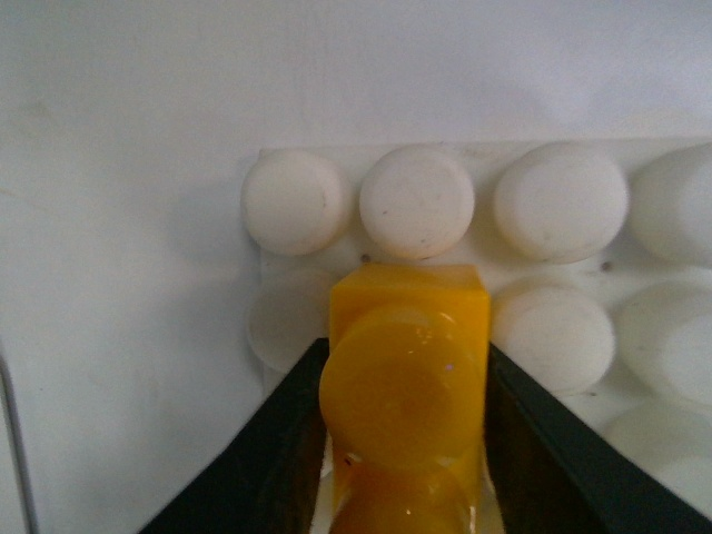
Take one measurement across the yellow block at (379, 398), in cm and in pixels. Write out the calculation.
Physical size ≈ 2.8 cm
Opposite edges: (319, 397), (484, 402)
Apparent size = √((484 − 319)² + (402 − 397)²) = 165 px
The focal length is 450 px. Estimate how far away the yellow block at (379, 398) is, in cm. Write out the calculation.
Depth = focal length × physical size ÷ apparent size = 450 × 2.8 ÷ 165 = 7.6 cm
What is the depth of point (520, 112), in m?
0.111
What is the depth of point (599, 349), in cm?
9.4
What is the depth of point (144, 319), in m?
0.149
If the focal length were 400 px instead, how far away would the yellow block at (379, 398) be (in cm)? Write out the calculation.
Depth = focal length × physical size ÷ apparent size = 400 × 2.8 ÷ 165 = 6.8 cm
